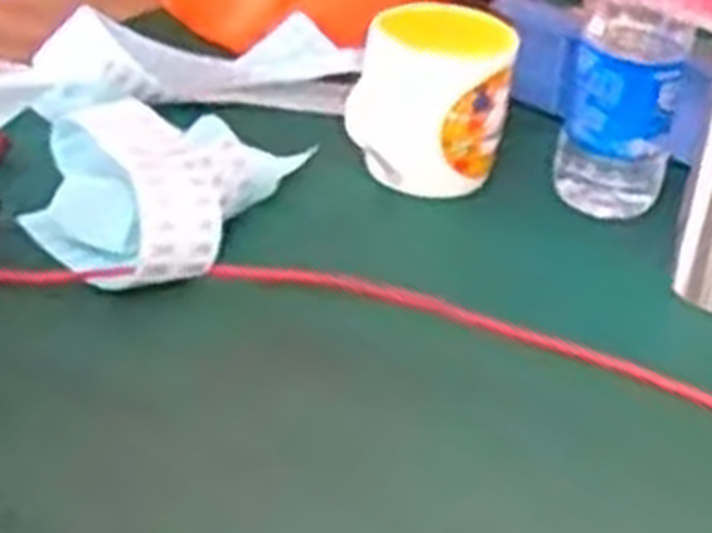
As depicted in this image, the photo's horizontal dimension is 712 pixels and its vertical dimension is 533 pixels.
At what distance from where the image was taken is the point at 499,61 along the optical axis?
2.580 feet

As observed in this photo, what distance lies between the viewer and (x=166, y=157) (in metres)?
0.702

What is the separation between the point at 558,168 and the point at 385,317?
0.753ft

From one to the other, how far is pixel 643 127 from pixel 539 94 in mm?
113

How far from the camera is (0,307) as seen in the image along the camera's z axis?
68.6 cm

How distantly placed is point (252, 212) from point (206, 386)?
14.6 centimetres

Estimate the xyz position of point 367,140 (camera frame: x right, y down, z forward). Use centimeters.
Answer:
(0.6, -7.0, 78.0)

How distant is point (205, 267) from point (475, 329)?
0.144 m

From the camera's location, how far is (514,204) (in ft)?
2.704

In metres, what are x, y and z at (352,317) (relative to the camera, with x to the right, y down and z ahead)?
(-0.001, 0.023, 0.651)

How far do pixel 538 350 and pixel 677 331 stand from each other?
14.3 centimetres

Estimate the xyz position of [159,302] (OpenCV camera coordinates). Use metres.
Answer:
(-0.094, 0.017, 0.689)

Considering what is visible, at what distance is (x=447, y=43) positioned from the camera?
783 millimetres

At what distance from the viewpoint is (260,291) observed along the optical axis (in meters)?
0.681

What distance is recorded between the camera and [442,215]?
2.636ft

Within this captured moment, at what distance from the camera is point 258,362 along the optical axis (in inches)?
25.14

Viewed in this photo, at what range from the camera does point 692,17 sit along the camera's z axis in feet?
2.486
